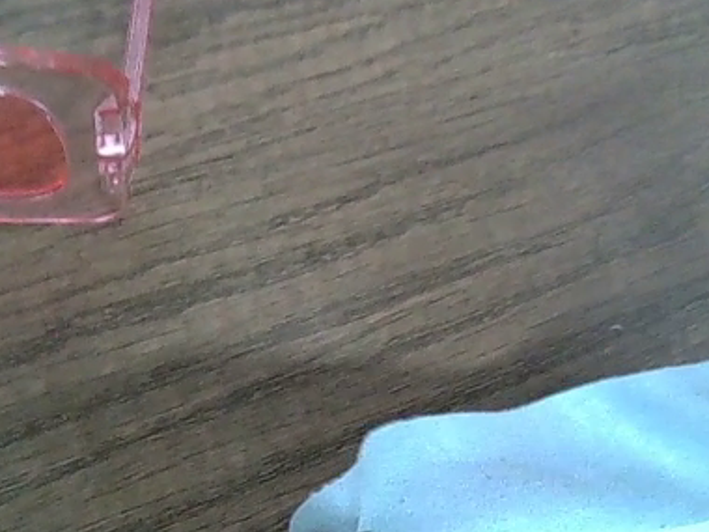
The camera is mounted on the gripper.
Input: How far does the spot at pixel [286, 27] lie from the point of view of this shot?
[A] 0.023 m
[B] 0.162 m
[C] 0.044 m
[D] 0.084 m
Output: B
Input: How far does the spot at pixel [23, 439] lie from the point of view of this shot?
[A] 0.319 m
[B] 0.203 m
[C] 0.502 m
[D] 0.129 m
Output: D
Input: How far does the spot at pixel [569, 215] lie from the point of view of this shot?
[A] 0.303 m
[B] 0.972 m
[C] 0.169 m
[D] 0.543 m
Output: C
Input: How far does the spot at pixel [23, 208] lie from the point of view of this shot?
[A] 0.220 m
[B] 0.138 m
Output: B
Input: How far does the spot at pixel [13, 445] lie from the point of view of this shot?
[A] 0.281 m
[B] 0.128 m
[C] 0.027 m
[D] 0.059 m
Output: B
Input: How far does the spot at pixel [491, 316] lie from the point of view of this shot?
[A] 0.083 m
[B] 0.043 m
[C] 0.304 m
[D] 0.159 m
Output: D
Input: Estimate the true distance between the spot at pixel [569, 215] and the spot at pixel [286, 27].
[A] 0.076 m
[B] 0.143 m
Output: A
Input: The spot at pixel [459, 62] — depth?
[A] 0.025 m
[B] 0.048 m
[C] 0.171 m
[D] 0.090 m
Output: C
